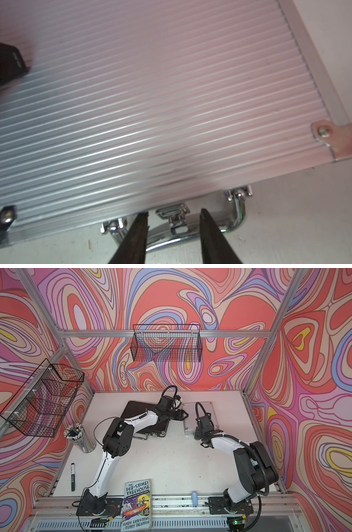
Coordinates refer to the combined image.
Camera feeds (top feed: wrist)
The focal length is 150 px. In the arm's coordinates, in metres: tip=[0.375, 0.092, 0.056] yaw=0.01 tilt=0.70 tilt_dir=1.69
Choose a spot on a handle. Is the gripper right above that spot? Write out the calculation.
Handle: at (236, 216)
Going straight down, the gripper lands at: (175, 216)
Error right in the image: about 0.050 m
Error up in the image: about -0.008 m
Image right, in the arm's axes = (cos(yaw), sin(yaw)) = (cos(0.01), sin(0.01)) = (1.000, 0.010)
Image up, in the arm's axes = (-sin(yaw), cos(yaw)) = (-0.010, 1.000)
Move = error right * image right + error up * image up = 0.050 * (1.000, 0.010) + (-0.008) * (-0.010, 1.000) = (0.050, -0.007) m
New position = tip + move = (0.375, 0.092) + (0.050, -0.007) = (0.425, 0.085) m
Length of the move = sqrt(0.050^2 + (-0.007)^2) = 0.050 m
Lined up (within 0.02 m)? 0.050 >= 0.02, so no
